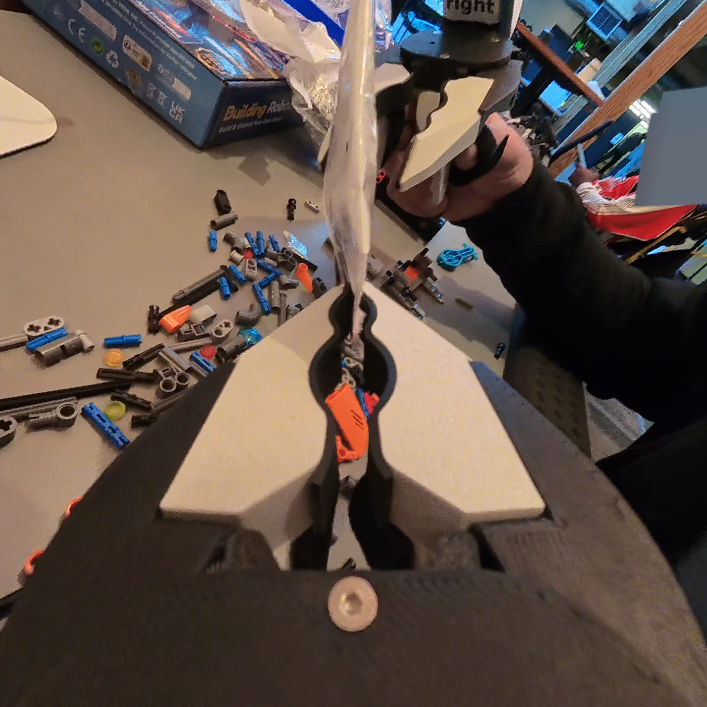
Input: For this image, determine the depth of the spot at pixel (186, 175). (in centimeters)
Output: 29.8 centimeters.
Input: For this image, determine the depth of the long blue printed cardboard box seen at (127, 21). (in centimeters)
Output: 28.4 centimeters.
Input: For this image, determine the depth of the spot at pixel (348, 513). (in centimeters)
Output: 21.7 centimeters.
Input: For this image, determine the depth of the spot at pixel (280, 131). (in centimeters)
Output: 42.3 centimeters.
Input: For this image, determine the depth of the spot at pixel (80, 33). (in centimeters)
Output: 29.8 centimeters.
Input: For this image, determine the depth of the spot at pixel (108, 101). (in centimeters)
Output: 29.4 centimeters.
